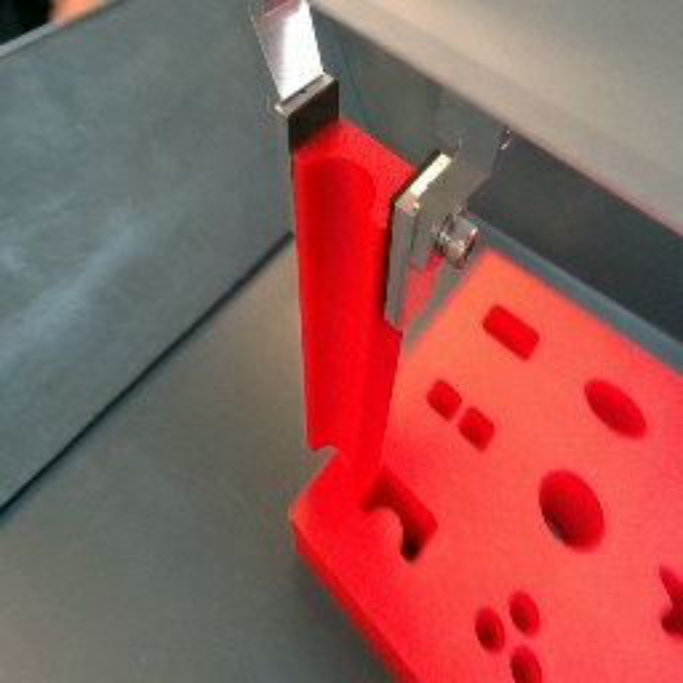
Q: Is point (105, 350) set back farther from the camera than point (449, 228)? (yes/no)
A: Yes
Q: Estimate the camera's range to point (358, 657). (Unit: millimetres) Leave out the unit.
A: 247
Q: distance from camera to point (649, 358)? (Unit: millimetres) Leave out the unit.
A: 283
